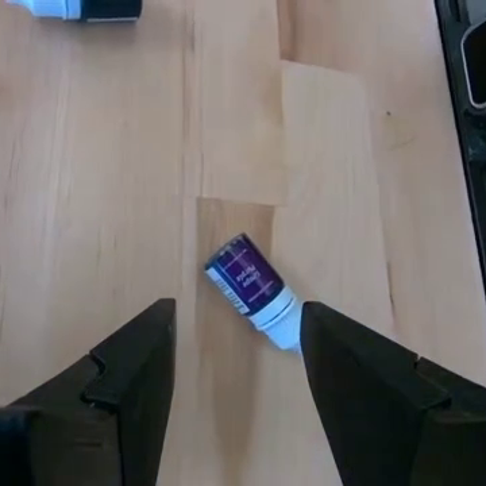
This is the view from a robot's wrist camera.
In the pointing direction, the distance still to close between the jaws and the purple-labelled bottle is 34 mm.
